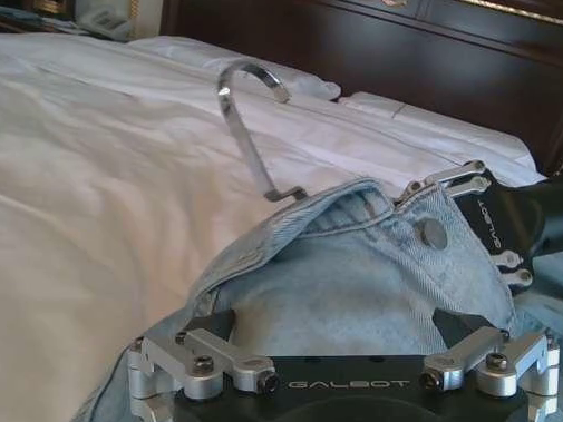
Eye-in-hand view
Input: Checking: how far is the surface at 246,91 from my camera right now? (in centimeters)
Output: 115.7 centimeters.
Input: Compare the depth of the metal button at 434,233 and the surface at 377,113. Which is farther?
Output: The surface at 377,113.
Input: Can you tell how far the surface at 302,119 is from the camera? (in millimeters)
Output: 1027 millimeters.
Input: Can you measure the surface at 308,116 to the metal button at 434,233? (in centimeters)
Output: 82.9 centimeters.
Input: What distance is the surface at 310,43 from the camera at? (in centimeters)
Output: 195.7 centimeters.
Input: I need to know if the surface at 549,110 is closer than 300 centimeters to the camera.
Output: Yes.
